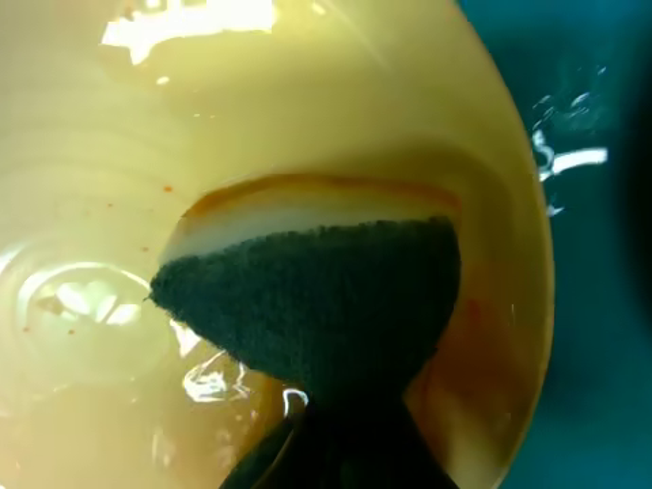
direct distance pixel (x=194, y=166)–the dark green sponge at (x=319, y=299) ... 4cm
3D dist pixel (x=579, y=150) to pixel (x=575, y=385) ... 6cm
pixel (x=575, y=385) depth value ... 10cm
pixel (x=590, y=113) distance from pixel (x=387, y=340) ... 6cm
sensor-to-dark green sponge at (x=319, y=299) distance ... 7cm
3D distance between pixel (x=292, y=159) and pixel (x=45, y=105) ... 5cm
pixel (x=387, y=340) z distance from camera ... 7cm
